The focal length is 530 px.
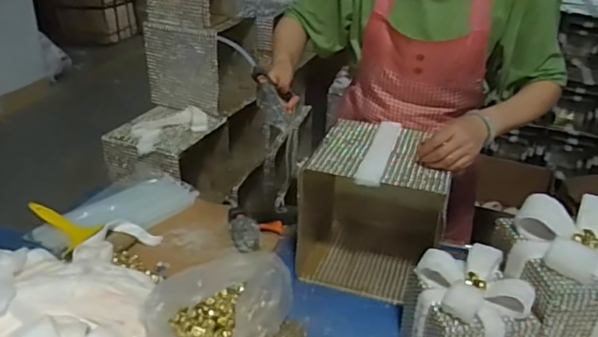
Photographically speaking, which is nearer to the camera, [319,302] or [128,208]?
[319,302]

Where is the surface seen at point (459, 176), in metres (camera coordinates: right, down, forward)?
(0.390, 0.021, 1.287)

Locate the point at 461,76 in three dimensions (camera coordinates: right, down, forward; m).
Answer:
(0.334, -0.189, 1.090)

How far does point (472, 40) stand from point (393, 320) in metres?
0.568

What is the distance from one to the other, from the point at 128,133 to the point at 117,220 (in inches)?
17.03

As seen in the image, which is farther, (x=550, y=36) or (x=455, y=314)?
(x=550, y=36)

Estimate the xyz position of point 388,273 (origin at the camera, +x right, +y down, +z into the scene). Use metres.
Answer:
(0.193, 0.224, 1.137)

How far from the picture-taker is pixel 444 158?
0.953 metres

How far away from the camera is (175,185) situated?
129.3cm

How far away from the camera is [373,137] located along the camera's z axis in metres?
1.103

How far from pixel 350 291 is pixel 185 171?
690 millimetres

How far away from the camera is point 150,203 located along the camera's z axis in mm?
1230

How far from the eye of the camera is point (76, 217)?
116.1cm

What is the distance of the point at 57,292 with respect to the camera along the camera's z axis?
81.8 cm

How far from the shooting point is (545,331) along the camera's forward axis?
808 mm

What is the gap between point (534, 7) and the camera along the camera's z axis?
102.0 centimetres

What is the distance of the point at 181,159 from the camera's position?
4.827ft

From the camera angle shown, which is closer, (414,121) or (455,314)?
(455,314)

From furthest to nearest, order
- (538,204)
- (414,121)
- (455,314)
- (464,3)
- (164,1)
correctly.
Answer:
(164,1)
(414,121)
(464,3)
(538,204)
(455,314)

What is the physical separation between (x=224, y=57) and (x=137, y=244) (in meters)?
0.770

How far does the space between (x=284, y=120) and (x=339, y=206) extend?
435mm

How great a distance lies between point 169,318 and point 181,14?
1022mm

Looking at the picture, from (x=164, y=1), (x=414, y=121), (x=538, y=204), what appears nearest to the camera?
(x=538, y=204)
